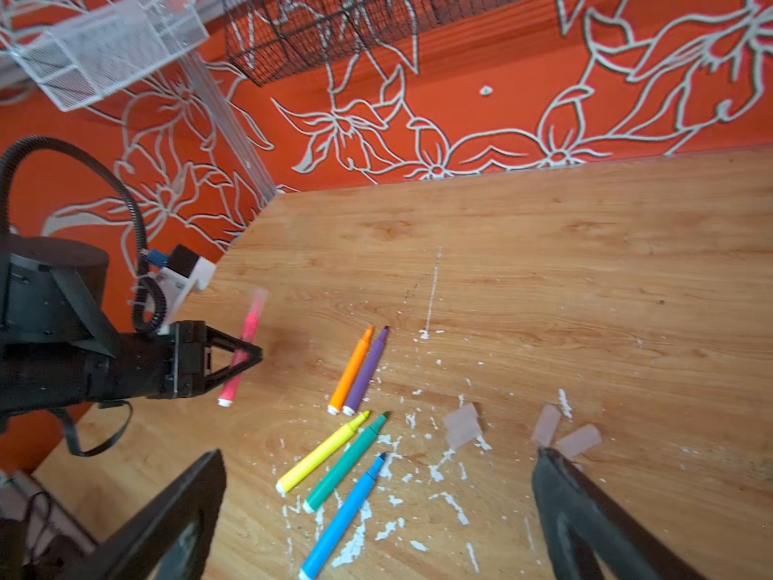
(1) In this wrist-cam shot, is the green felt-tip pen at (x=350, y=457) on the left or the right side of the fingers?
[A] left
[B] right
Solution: A
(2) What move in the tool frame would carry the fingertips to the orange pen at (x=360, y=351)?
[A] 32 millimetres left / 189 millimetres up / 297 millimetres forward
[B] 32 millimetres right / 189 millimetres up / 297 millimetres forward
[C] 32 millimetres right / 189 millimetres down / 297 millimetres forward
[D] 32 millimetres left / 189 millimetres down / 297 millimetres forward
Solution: D
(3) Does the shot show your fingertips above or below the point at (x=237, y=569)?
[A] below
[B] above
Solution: B
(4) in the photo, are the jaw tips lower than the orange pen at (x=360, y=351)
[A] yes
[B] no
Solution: A
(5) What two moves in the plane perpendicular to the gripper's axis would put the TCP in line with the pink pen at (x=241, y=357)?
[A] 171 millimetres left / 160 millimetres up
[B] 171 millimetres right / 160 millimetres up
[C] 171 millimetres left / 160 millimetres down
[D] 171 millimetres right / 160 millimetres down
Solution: C
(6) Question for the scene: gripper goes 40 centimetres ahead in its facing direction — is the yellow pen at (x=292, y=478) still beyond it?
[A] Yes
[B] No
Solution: B
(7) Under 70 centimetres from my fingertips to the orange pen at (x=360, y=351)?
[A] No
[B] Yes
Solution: B
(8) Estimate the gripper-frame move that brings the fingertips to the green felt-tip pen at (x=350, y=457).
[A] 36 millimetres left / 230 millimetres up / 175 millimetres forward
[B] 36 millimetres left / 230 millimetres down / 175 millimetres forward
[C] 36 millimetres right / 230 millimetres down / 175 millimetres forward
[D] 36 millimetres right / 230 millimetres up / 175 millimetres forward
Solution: B
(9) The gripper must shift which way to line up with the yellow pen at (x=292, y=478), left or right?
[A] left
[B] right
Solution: A
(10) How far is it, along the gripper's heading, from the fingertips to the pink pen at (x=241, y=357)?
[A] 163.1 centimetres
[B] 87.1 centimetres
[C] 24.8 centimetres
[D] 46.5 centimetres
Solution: C
